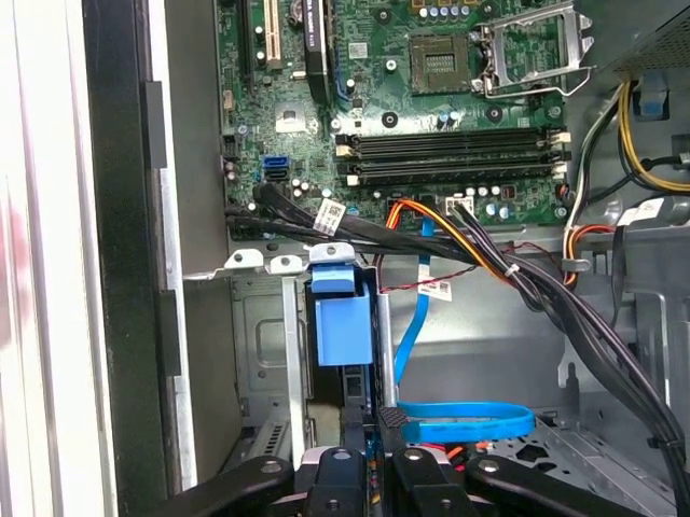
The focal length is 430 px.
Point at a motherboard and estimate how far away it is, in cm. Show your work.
Location: (356, 105)
Edges: (222, 113), (563, 113)
Span in the image = 563 - 222 = 341 px
True span ≈ 24.1 cm
Depth = focal length * true span / span in the image = 430 * 24.1 / 341 = 30.4 cm
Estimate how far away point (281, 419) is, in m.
0.314
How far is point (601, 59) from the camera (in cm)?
26.9
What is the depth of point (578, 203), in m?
0.294
